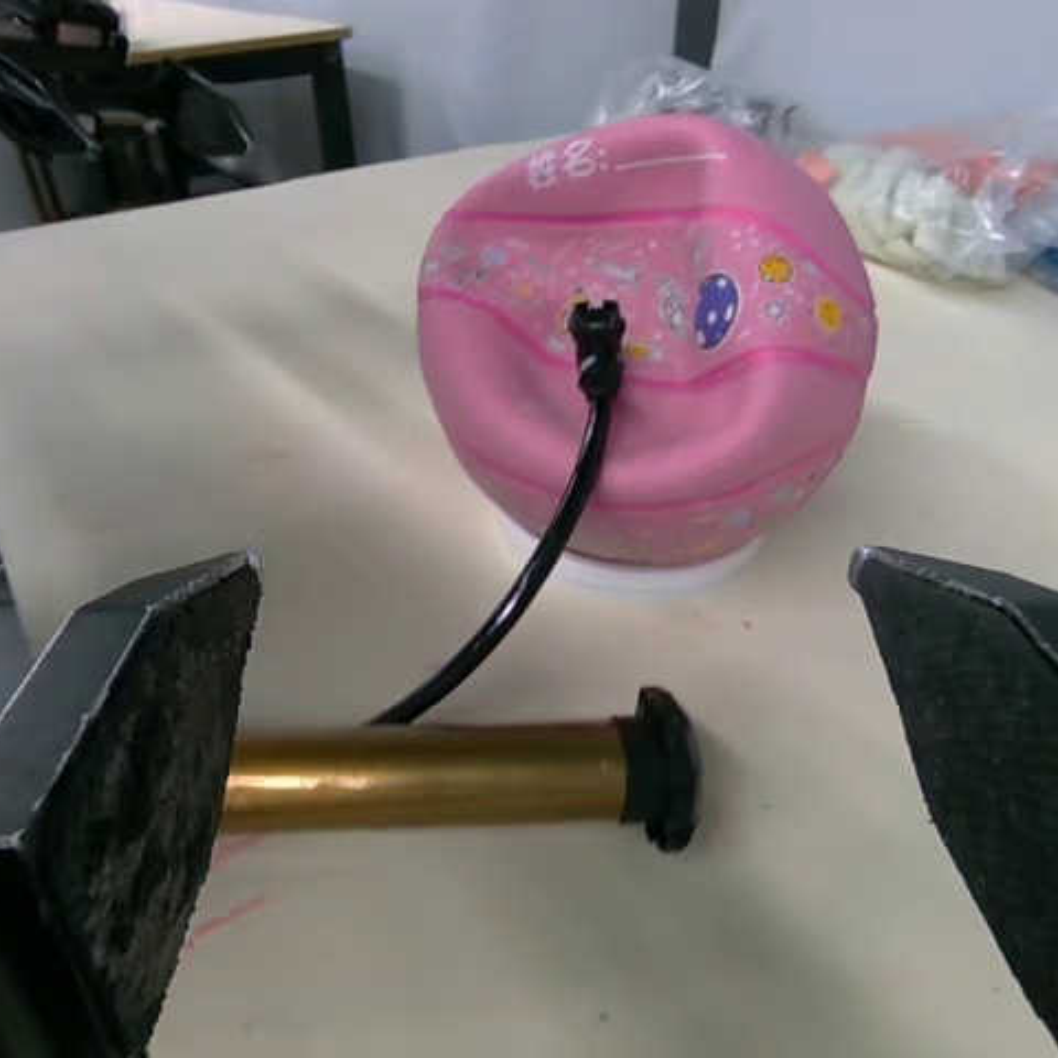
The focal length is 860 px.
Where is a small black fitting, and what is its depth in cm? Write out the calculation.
Location: (660, 739)
Endpoints: (654, 688), (665, 850)
Apparent size = √((665 − 654)² + (850 − 688)²) = 162 px
Physical size ≈ 4.3 cm
Distance = focal length × physical size / apparent size = 860 × 4.3 / 162 = 22.8 cm
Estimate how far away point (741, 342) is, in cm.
26.4
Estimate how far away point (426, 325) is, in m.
0.320
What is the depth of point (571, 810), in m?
0.228
